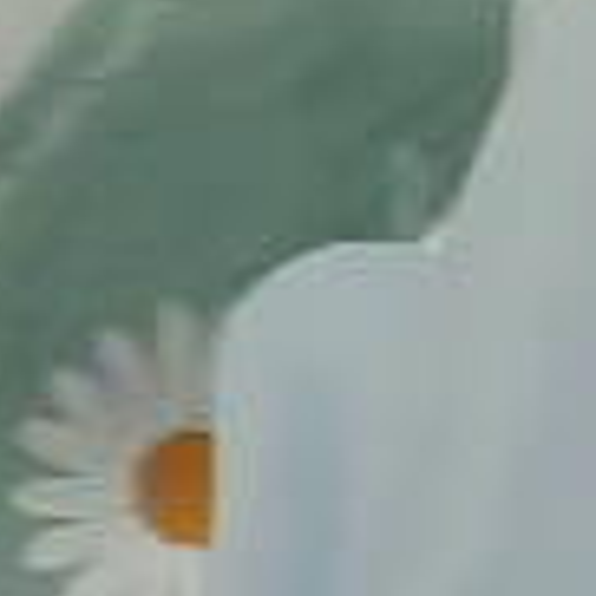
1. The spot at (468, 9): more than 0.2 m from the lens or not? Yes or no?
yes
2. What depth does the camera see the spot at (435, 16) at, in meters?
approx. 0.503 m
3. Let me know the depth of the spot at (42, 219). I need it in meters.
approx. 0.532 m
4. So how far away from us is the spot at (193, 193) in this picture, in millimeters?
approx. 518 mm
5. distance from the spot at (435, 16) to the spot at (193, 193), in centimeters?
approx. 9.8 cm
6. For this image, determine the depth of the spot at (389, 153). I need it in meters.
approx. 0.504 m
